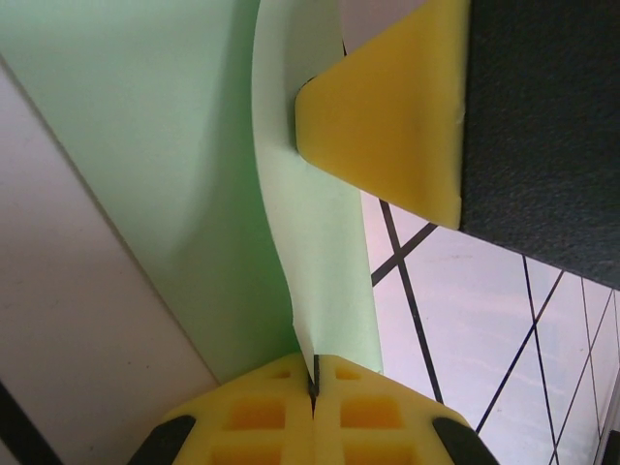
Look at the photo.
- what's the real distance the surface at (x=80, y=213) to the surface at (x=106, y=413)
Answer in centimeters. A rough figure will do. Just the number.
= 4
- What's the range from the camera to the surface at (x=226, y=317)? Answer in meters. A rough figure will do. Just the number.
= 0.08
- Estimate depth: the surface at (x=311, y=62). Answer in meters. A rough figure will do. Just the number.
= 0.10
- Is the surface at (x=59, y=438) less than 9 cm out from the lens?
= Yes.
